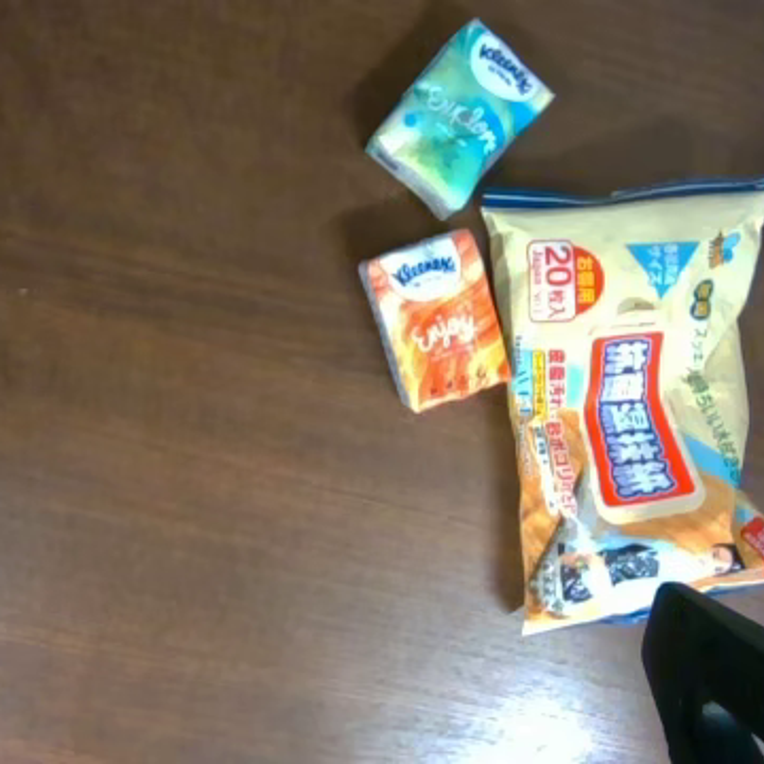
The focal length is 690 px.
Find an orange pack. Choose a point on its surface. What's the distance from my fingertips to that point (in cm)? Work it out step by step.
Where the fingertips would meet: at (308, 626), depth ≈ 9.5 cm
Orange pack: at (427, 287), depth ≈ 31.1 cm
Forward = object depth - fingertip depth = 31.1 - 9.5 = 21.6 cm
Right of the fingertips ≈ 5.1 cm
Down from the fingertips ≈ -7.7 cm
Total distance = √(forward² + right² + down²) = √(21.6² + 5.1² + (-7.7)²) = 23.5 cm
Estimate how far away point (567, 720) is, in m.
0.373
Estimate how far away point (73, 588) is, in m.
0.336
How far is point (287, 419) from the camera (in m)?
0.342
